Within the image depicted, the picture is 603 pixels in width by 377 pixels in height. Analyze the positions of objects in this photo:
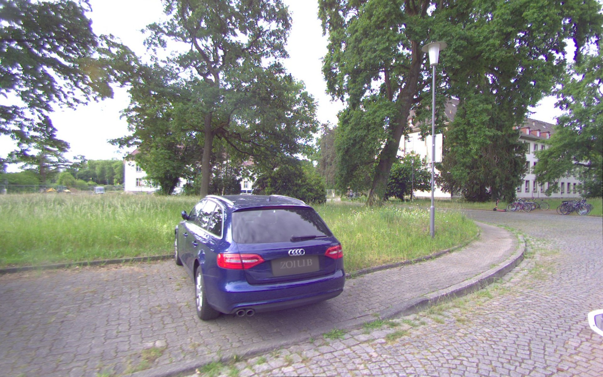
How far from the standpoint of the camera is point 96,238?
6.84 metres

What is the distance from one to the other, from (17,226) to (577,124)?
5693cm

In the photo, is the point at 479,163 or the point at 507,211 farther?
the point at 479,163

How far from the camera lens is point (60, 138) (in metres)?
23.7

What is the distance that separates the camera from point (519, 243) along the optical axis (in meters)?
9.07

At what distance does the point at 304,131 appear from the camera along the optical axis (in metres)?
44.4

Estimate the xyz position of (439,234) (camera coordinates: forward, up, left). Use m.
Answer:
(8.64, -1.17, -3.79)

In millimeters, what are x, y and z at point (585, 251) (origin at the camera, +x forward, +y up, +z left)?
(8124, -1531, -7403)

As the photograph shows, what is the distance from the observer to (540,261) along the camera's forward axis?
23.1 feet

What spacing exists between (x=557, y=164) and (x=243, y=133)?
40.0 meters

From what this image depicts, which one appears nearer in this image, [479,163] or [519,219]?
[519,219]

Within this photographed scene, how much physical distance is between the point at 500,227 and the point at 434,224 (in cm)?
634

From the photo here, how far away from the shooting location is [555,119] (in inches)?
1566

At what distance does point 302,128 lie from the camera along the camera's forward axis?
1686 inches

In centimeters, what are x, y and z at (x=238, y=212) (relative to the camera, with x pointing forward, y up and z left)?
(355, -24, 75)

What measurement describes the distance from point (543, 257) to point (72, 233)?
35.4 feet

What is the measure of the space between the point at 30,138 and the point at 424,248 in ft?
96.2

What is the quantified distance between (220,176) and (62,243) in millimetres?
39184

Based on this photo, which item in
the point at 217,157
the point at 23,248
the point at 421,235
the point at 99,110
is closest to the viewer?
the point at 23,248

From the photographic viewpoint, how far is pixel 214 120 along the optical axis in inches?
920

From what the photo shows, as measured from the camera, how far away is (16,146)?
2537 cm

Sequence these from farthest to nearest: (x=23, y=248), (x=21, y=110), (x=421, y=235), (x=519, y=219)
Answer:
1. (x=21, y=110)
2. (x=519, y=219)
3. (x=421, y=235)
4. (x=23, y=248)

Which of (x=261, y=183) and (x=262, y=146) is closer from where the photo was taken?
(x=262, y=146)
